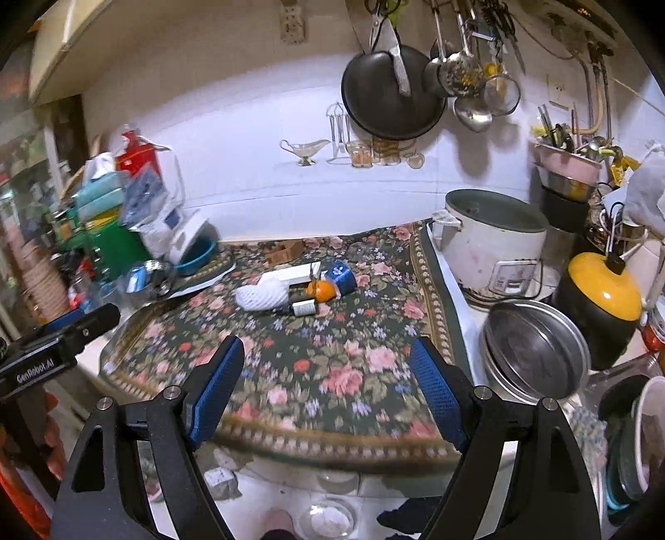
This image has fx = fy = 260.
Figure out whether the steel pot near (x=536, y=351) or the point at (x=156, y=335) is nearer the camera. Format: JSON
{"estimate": "steel pot near (x=536, y=351)"}
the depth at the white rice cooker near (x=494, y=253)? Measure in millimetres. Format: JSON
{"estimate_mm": 385}
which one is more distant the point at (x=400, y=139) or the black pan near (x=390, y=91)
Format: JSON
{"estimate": "point at (x=400, y=139)"}
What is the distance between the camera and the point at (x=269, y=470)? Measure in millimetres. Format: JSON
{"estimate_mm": 266}
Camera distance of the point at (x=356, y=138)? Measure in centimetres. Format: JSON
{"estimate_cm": 55.2}
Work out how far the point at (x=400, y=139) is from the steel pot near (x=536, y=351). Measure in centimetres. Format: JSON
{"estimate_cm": 52.3}
